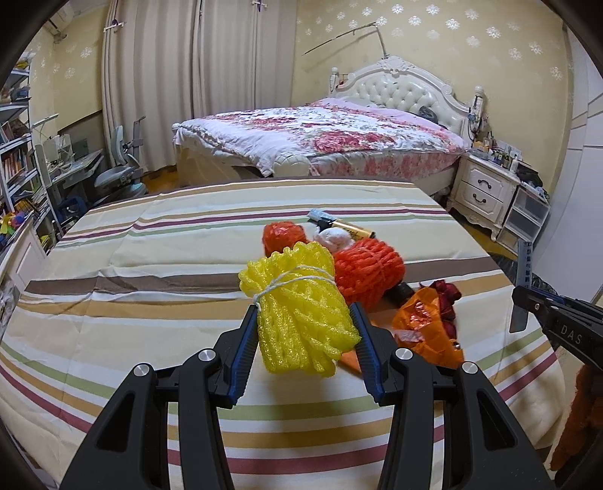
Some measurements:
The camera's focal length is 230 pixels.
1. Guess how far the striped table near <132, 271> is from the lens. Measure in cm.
Maybe 22 centimetres.
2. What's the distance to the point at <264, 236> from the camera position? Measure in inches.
The point at <264, 236> sits about 9 inches away.
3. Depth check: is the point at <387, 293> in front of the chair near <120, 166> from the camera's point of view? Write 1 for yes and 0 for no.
1
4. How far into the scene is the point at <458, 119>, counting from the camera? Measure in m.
The camera is 1.49 metres from the point at <458, 119>.
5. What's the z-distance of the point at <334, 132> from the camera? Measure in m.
It's 0.80 metres away.
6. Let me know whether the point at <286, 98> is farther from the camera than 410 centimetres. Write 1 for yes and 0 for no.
0
